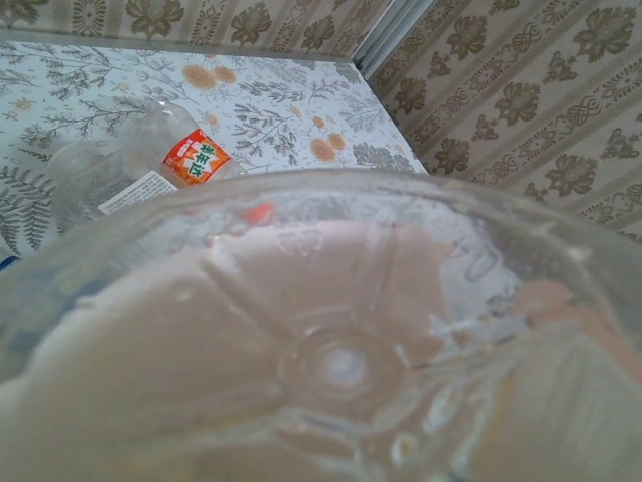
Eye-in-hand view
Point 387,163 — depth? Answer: Approximately 24.4 in.
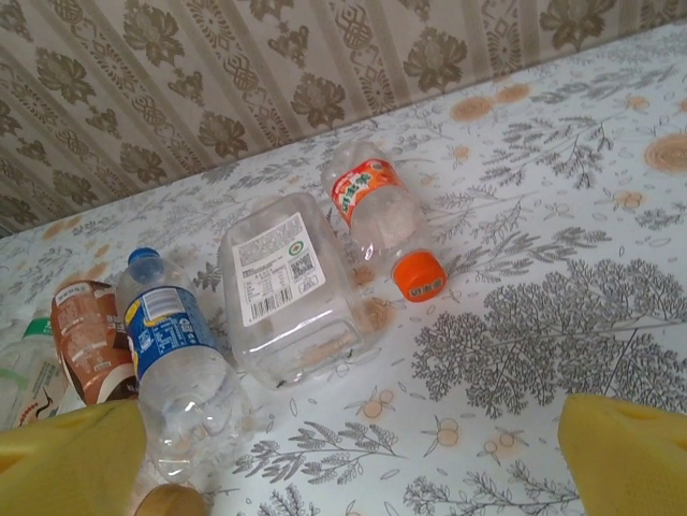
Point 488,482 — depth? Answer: Approximately 8.1 in.
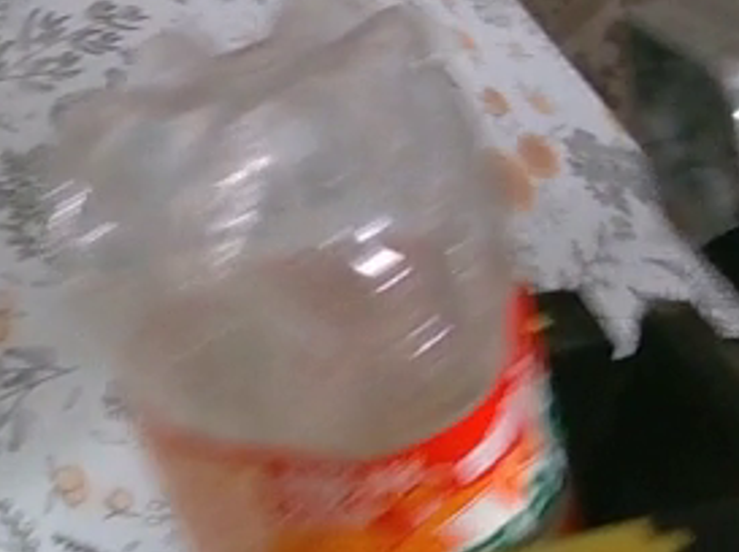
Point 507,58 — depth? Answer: Approximately 25.2 in.
